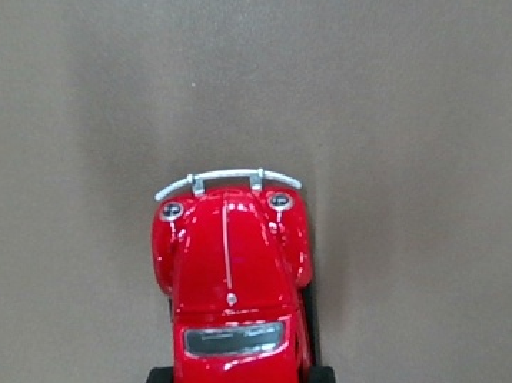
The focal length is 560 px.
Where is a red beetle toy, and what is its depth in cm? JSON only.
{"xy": [230, 240], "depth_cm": 14.3}
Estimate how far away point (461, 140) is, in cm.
16.8
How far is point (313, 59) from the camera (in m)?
0.165
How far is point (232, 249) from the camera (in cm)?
14.3
